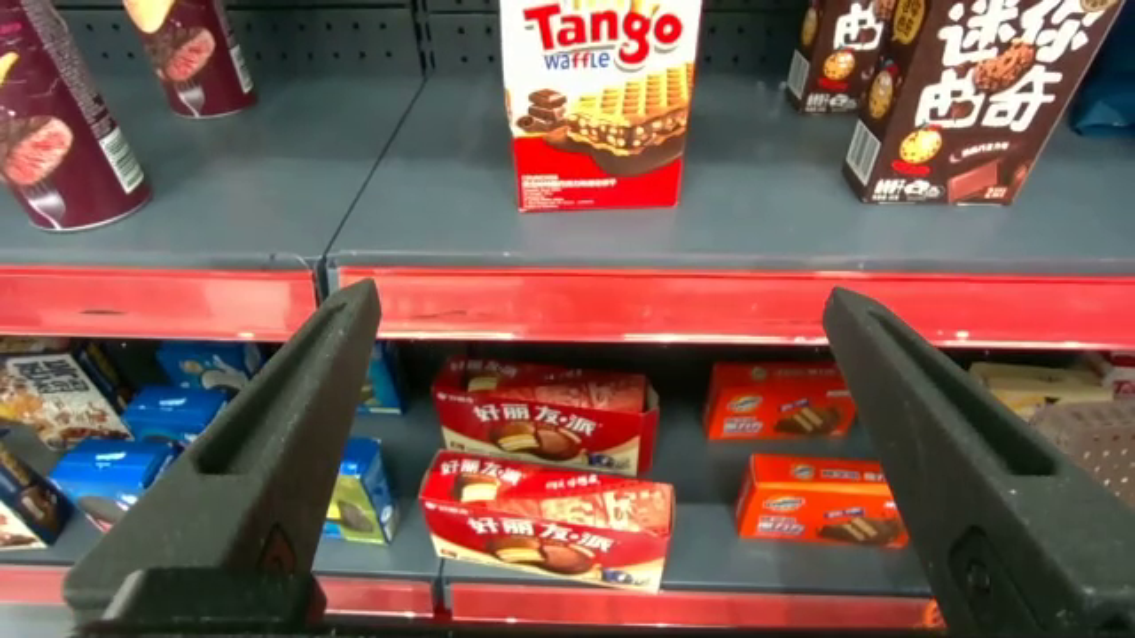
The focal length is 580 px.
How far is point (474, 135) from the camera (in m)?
0.455
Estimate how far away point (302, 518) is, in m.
0.084
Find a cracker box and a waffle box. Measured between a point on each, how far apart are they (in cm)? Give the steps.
Cracker box: pixel (538, 520), depth ~ 55.0 cm
Waffle box: pixel (600, 54), depth ~ 32.0 cm
Offset across the image ~ 34.1 cm
Depth offset = 55.0 - 32.0 = 23.0 cm
Total distance = sqrt(offset across the image**2 + depth offset**2) = sqrt(34.1**2 + 23.0**2) = 41.1 cm
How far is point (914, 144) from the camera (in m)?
0.341
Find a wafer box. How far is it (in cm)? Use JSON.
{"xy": [813, 498], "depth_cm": 58.9}
